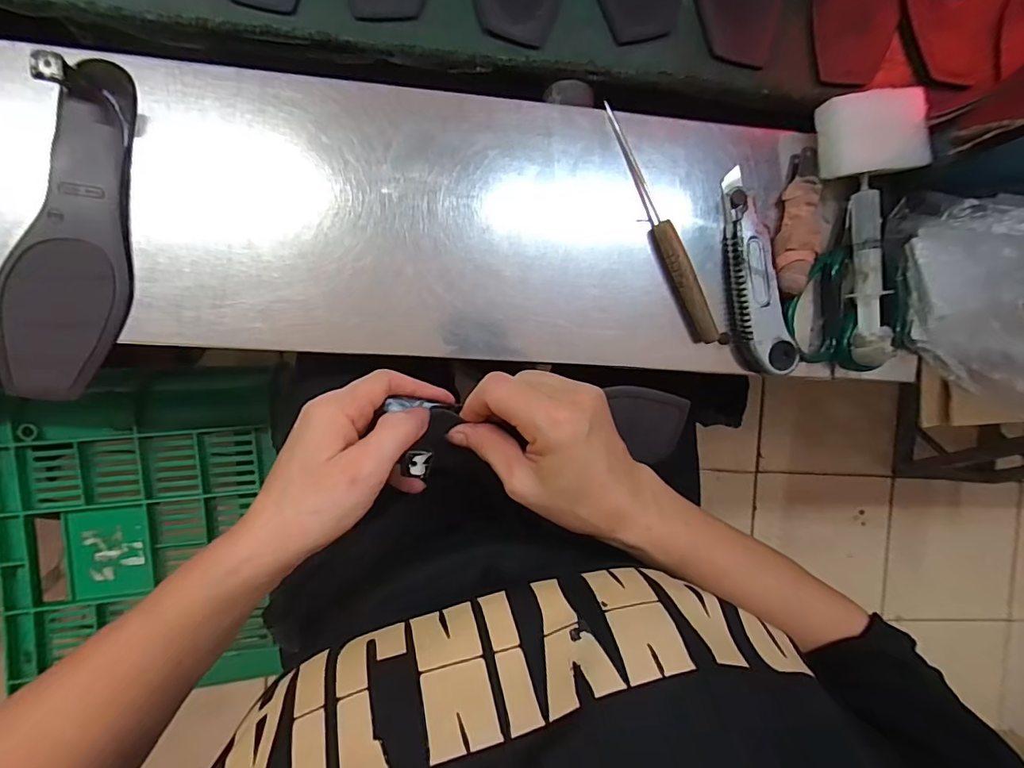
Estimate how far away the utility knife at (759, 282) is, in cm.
37.3
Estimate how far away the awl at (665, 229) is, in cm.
36.8
